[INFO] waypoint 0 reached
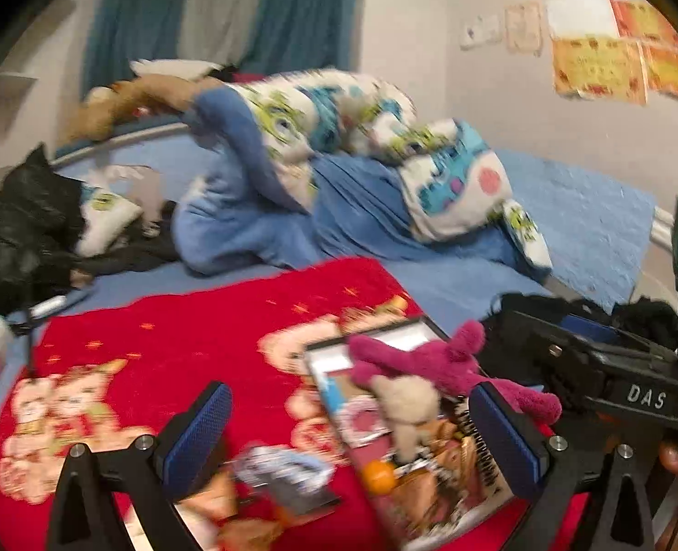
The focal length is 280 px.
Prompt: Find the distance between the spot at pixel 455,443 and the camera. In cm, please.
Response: approximately 25 centimetres

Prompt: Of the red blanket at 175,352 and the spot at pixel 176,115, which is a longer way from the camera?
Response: the spot at pixel 176,115

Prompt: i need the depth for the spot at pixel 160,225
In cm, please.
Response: approximately 87 centimetres

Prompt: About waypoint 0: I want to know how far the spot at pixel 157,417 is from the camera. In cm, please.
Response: approximately 30 centimetres

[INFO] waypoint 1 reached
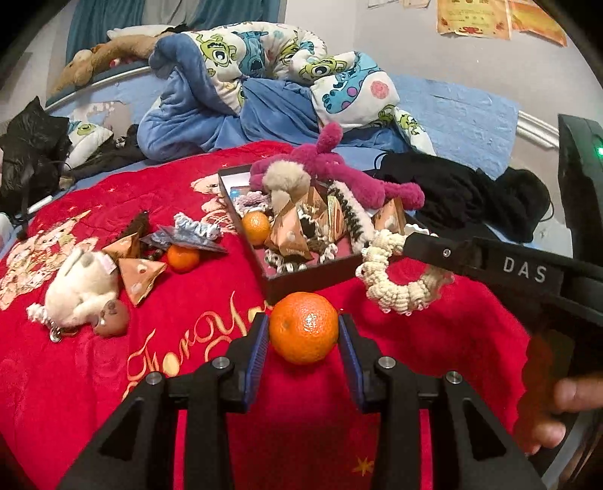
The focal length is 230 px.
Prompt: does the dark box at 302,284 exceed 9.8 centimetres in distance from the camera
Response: yes

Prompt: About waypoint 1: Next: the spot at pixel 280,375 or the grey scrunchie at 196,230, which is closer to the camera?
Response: the spot at pixel 280,375

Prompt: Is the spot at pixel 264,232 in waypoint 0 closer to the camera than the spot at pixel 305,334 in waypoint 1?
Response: no

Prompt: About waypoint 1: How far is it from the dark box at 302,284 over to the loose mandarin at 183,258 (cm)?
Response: approximately 13 centimetres

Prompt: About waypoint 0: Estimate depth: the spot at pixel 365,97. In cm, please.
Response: approximately 89 centimetres

